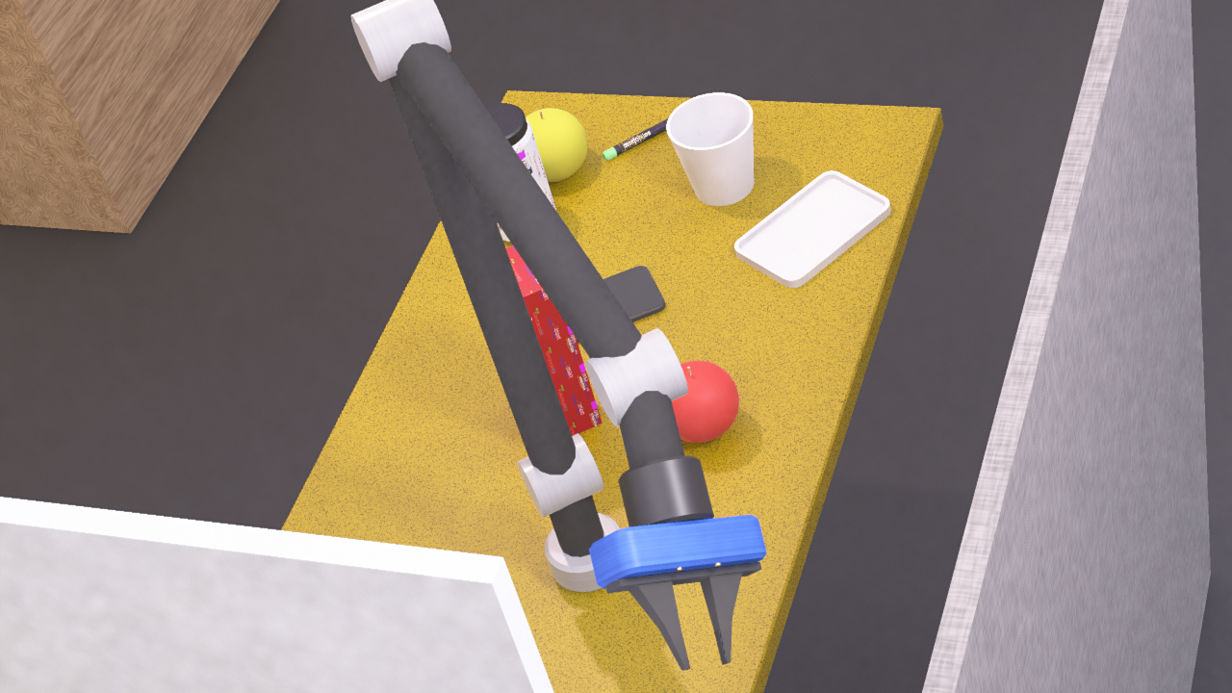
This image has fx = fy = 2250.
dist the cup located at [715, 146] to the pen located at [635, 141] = 0.6 ft
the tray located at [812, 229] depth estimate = 7.5 ft
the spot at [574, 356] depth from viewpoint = 6.9 ft
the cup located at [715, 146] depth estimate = 7.5 ft
